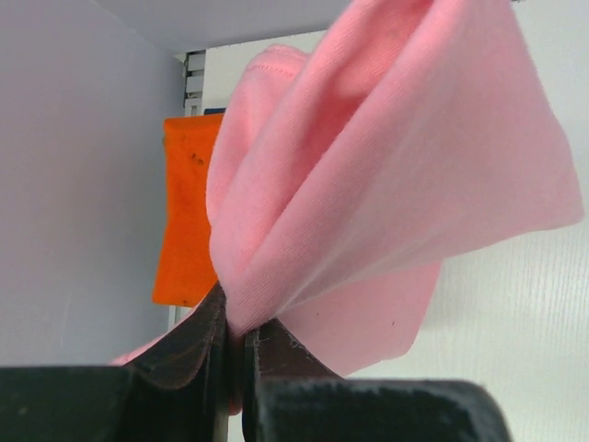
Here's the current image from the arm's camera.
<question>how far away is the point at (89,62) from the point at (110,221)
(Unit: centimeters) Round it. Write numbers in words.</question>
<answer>seventeen centimetres</answer>
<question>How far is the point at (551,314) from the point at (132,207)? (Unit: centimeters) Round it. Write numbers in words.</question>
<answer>forty-four centimetres</answer>
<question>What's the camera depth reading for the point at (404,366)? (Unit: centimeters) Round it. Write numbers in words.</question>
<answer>thirty-nine centimetres</answer>
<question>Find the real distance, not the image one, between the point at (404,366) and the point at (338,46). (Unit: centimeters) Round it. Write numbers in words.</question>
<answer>thirty-five centimetres</answer>
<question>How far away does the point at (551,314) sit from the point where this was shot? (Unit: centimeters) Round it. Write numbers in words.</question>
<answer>thirty-five centimetres</answer>
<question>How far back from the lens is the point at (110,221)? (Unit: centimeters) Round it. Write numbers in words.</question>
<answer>forty-four centimetres</answer>
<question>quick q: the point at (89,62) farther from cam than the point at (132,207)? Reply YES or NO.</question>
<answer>NO</answer>
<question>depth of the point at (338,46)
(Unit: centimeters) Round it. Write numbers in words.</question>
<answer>eleven centimetres</answer>
